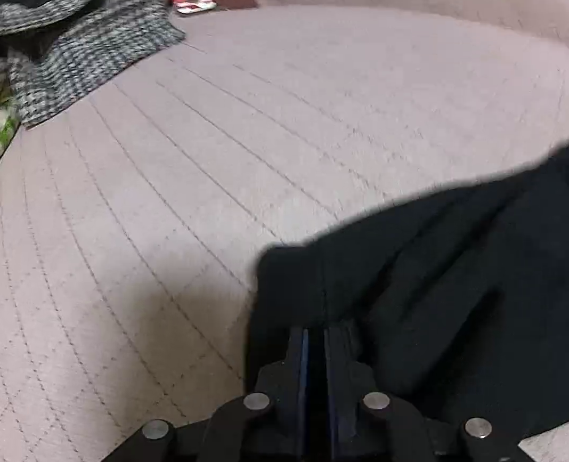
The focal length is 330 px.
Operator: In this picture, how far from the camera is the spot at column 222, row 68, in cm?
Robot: Estimated at 30.4 cm.
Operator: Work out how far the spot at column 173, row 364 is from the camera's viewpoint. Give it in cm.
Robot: About 14.8 cm.
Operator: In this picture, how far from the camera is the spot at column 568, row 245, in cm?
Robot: Somewhere near 12.5 cm.
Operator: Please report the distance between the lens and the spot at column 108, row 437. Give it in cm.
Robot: The depth is 12.4 cm.
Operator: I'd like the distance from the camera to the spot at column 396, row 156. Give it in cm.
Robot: Estimated at 21.4 cm.
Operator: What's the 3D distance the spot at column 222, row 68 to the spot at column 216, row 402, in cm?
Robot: It's about 29.9 cm.
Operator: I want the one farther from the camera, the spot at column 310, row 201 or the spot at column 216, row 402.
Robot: The spot at column 310, row 201 is the more distant one.
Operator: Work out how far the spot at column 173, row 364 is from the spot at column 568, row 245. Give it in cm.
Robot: That's roughly 21.6 cm.
